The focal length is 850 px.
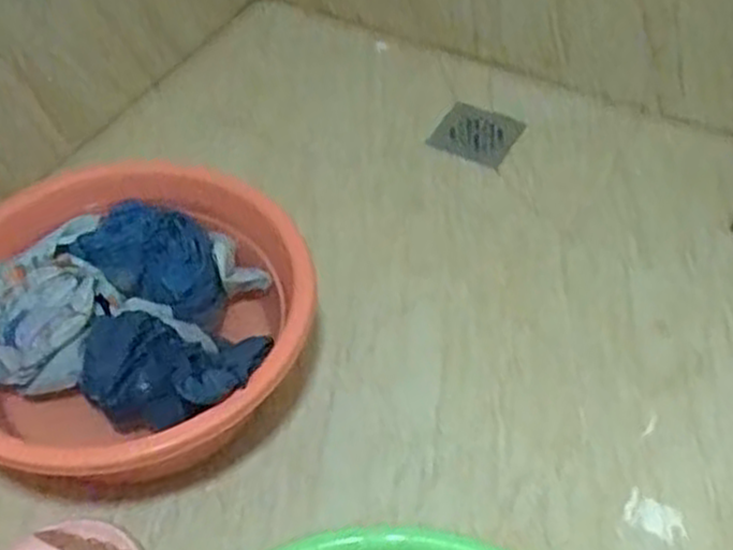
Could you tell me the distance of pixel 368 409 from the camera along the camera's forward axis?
809 mm

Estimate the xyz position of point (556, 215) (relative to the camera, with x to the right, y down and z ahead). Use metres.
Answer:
(0.215, -0.067, 0.970)

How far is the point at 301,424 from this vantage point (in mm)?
796

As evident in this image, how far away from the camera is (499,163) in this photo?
101.7 centimetres

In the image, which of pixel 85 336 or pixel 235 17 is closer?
pixel 85 336

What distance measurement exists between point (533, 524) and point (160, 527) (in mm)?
320

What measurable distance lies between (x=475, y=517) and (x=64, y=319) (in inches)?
15.83

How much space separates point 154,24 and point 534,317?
1.948 feet

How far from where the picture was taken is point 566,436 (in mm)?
795

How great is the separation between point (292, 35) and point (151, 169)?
1.593 feet

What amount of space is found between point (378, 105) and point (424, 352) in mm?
437

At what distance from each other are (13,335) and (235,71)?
569mm

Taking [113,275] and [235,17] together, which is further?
[235,17]

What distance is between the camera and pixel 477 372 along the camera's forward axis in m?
0.837

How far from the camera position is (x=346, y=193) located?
42.49 inches

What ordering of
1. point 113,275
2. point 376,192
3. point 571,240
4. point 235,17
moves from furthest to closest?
1. point 235,17
2. point 376,192
3. point 571,240
4. point 113,275

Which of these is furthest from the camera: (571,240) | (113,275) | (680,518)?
(571,240)

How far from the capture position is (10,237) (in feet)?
2.687

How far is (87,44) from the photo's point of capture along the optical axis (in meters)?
1.017

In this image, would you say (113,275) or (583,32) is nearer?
(113,275)

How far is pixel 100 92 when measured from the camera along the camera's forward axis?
1.100m

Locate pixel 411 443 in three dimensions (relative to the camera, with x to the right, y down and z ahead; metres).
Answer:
(0.041, 0.155, 0.786)

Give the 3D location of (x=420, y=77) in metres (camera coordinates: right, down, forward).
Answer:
(0.074, -0.271, 1.175)
